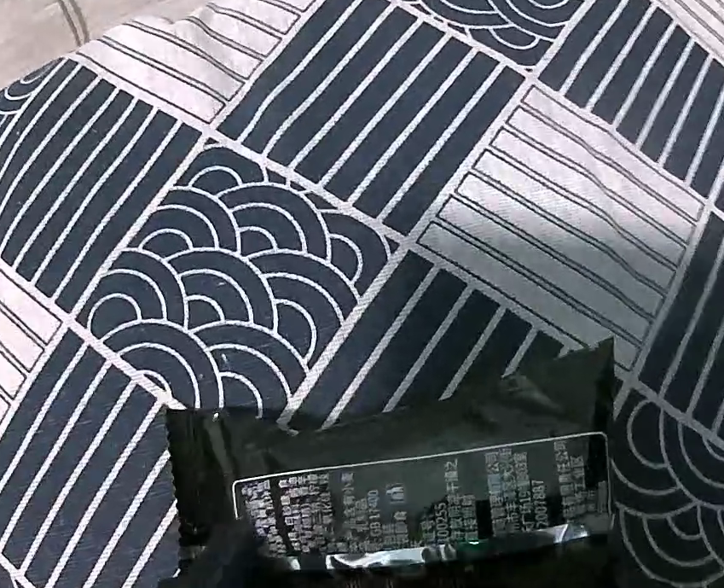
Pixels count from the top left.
Input: Give the depth of the black snack packet at [409, 540] relative to the camera. I need it in centimeters.
Output: Around 8.8 centimeters
Input: Can you tell me whether the point at [267, 392] or the point at [651, 42] is closer to the camera?
Output: The point at [267, 392]
Input: What distance is the patterned tablecloth at [247, 199] from the camera at? I need it in centimeters.
Output: Around 15.1 centimeters
Input: Give the depth of the point at [439, 493] relative to the camera. I need it in centimeters.
Output: Around 9.0 centimeters
Input: Guess how far the point at [506, 3] is from the lens. I need it in centimeters.
Output: Around 16.1 centimeters
Input: What is the distance between the camera and the point at [339, 158]? I need it in centimeters.
Output: Around 15.4 centimeters
Input: What's the distance to the point at [78, 377] from the camera position? I need it in centimeters.
Output: Around 13.6 centimeters
Input: the depth at the point at [606, 305]? I need it in centimeters.
Output: Around 13.8 centimeters
